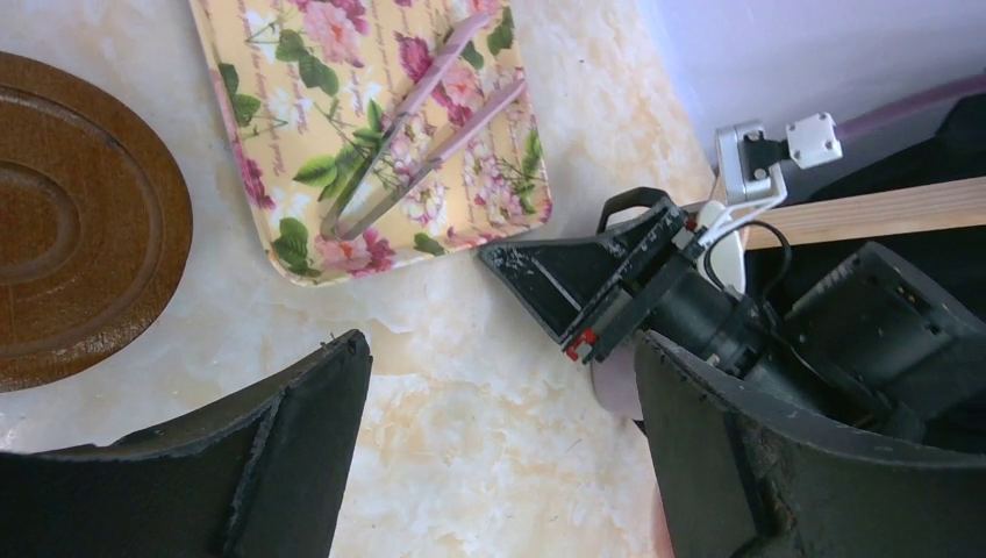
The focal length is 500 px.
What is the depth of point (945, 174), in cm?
46.7
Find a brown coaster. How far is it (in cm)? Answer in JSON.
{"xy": [93, 194], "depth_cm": 18.4}
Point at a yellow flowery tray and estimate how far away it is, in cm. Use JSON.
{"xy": [316, 63], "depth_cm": 26.9}
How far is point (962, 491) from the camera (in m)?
0.046
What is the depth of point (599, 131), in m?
0.469
